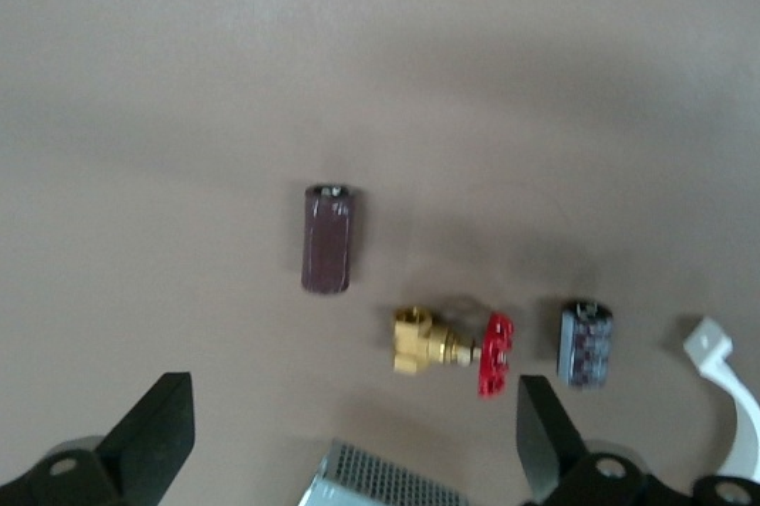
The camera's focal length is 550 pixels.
Roughly how far is the small dark striped capacitor @ [585, 340] from the dark maroon electrolytic capacitor @ [330, 203] in the actual scene? Use cm. Reply in plain English. Answer: The small dark striped capacitor @ [585, 340] and the dark maroon electrolytic capacitor @ [330, 203] sit about 17.0 centimetres from each other.
To grasp the dark maroon electrolytic capacitor @ [330, 203], what opening width is needed? Use cm. Reply in plain English. Answer: Measured across, the dark maroon electrolytic capacitor @ [330, 203] comes to 2.6 centimetres.
Along its longest axis, how long is the small dark striped capacitor @ [585, 340]? Use cm. Reply in plain English. Answer: The object referred to as the small dark striped capacitor @ [585, 340] is roughly 5.2 centimetres long.
Give your best guess for how wide the small dark striped capacitor @ [585, 340] is. Use cm. Reply in plain English. Answer: In reality, the small dark striped capacitor @ [585, 340] is 2.9 centimetres wide.
Quick one: depth of the small dark striped capacitor @ [585, 340]? Use cm. Reply in plain English. Answer: Seen from the camera, the small dark striped capacitor @ [585, 340] lies at a depth of 32.4 centimetres.
